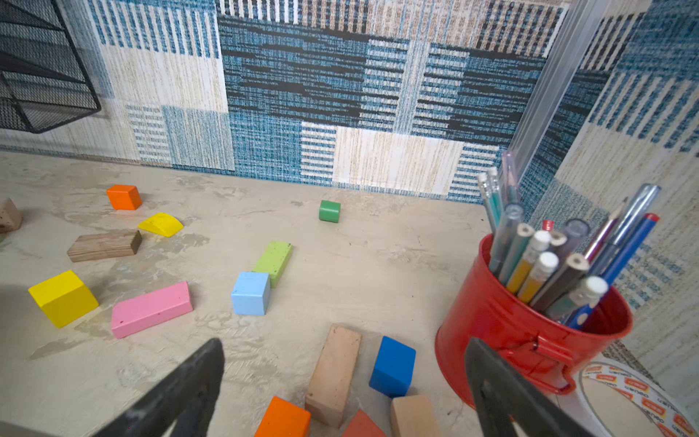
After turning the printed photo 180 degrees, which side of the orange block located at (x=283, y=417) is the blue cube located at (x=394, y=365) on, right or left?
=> left
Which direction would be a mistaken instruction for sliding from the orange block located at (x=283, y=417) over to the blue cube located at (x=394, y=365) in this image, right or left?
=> left
